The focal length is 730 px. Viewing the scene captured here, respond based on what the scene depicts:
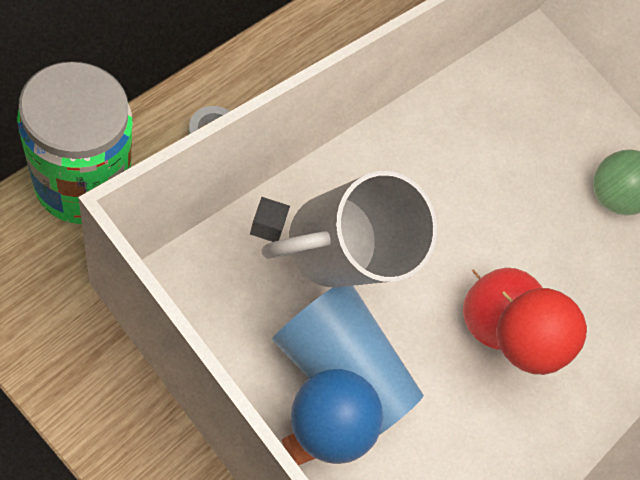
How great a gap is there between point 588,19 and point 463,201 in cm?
27.0

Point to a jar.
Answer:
(73, 134)

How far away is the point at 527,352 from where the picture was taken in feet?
1.795

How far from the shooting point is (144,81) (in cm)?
130.5

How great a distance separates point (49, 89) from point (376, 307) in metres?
0.326

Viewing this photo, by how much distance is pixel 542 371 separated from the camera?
21.88 inches

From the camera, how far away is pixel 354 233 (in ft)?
1.874

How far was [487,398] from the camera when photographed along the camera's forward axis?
25.49 inches

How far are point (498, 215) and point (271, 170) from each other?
0.770ft

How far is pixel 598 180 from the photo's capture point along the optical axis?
730 millimetres

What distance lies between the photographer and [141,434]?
0.568 meters

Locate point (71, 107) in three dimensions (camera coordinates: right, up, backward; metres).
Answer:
(-0.176, 0.094, -0.513)

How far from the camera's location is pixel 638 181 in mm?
703

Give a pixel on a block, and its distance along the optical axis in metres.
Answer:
(269, 219), 0.506 metres

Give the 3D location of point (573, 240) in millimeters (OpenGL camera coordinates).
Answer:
(256, -1, -734)

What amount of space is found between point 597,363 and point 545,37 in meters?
0.376

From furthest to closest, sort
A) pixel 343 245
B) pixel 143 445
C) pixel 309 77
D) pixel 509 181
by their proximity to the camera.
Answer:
pixel 509 181 > pixel 143 445 > pixel 309 77 > pixel 343 245

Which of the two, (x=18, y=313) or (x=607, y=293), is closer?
(x=18, y=313)
